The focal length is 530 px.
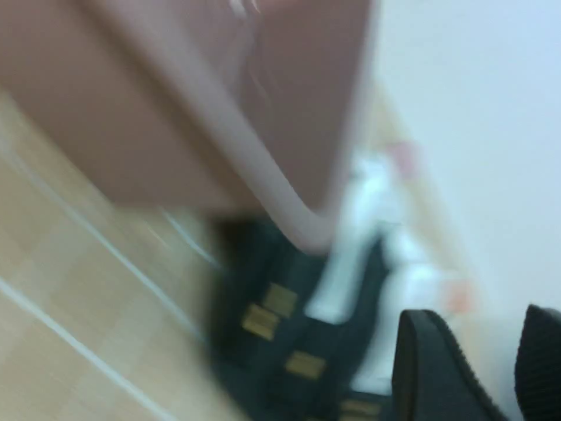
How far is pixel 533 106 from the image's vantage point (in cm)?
60.7

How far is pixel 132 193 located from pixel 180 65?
8.5 centimetres

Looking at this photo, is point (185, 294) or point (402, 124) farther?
point (402, 124)

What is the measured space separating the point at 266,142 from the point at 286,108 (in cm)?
3.1

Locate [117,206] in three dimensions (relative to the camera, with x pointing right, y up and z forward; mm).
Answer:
(-70, 2, 226)

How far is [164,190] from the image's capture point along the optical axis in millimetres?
196

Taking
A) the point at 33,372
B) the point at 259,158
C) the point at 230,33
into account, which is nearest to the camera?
the point at 259,158

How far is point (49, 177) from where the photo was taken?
0.708ft

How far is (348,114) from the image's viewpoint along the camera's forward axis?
0.825ft

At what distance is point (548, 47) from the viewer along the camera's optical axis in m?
0.55

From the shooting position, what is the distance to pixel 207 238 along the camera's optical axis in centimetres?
30.0

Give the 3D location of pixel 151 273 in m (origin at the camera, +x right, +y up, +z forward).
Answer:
(-0.063, -0.031, 0.257)

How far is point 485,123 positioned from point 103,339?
0.55 m

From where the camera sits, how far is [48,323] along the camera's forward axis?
0.20 metres

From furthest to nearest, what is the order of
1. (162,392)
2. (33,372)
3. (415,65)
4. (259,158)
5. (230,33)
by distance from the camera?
1. (415,65)
2. (230,33)
3. (162,392)
4. (33,372)
5. (259,158)

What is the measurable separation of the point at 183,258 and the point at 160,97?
0.14 m

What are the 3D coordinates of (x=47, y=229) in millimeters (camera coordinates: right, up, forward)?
(-93, -8, 210)

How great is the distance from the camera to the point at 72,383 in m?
0.20

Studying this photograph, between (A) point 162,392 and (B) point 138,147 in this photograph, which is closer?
(B) point 138,147

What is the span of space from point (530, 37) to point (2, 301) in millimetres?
552

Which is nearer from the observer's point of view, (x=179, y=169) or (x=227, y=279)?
(x=179, y=169)

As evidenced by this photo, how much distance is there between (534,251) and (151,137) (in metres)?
0.72

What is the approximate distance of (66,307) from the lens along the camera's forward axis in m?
0.21
